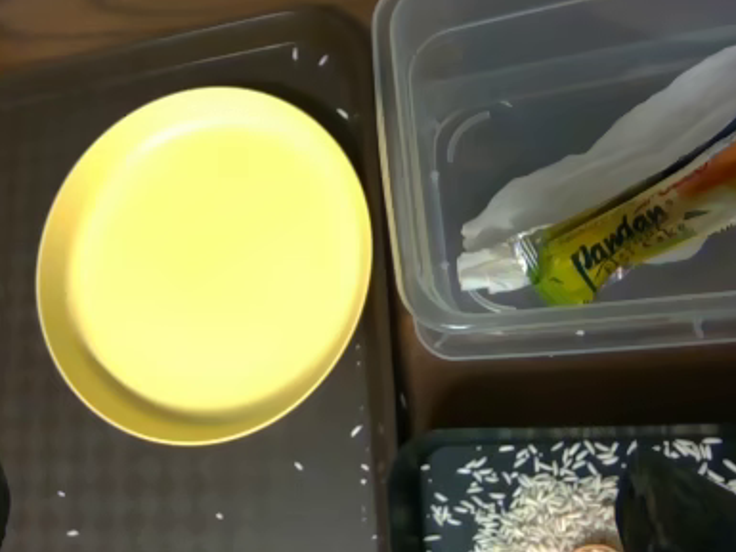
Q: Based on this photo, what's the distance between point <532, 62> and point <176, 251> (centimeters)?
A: 20.4 centimeters
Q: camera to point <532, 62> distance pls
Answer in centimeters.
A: 30.5 centimeters
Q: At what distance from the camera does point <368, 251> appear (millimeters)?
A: 297 millimeters
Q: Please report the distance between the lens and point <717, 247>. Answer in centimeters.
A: 28.5 centimeters
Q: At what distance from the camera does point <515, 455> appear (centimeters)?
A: 28.3 centimeters
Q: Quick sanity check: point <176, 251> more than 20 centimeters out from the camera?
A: yep
